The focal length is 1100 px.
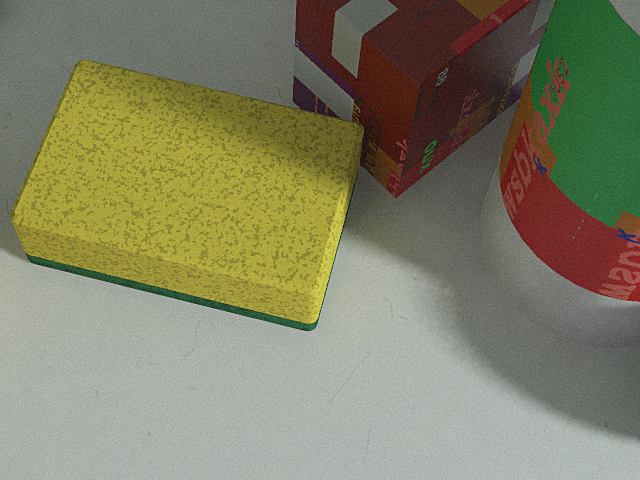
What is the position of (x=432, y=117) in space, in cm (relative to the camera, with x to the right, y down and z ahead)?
(3.9, -4.2, 38.1)

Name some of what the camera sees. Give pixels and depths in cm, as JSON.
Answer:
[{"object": "sponge", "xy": [190, 193], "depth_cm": 37.5}]

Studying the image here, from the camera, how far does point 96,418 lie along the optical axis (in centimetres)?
37.2

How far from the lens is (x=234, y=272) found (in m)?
0.363

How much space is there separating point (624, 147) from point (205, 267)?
14.3 cm

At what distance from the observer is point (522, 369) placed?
1.271ft

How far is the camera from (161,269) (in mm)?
373

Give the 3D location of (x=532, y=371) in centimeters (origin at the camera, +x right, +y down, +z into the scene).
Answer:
(7.5, 4.6, 38.7)

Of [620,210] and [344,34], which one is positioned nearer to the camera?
[620,210]

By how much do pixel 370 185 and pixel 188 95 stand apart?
0.077 metres

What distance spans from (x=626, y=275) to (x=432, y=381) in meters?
0.079

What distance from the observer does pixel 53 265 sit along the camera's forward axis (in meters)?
0.393

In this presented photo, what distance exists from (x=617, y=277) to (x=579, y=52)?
0.087 meters

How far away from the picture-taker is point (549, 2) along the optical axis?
0.384 m

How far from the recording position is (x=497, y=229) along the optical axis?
0.385 m

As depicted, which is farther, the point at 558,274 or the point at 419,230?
the point at 419,230

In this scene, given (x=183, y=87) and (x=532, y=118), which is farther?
(x=183, y=87)

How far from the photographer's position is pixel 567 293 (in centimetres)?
36.6
